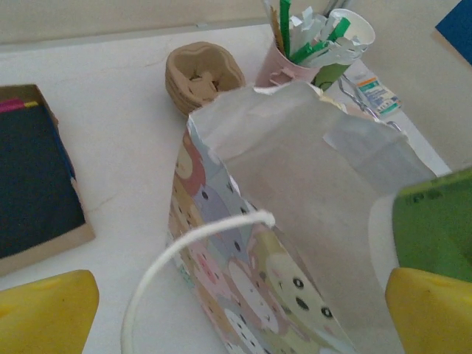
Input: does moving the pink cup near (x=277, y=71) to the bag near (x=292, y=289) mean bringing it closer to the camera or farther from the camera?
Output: closer
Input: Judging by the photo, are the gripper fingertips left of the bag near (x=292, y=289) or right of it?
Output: left
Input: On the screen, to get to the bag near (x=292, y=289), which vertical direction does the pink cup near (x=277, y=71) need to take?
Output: down
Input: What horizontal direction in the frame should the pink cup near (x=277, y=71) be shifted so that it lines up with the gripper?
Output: left
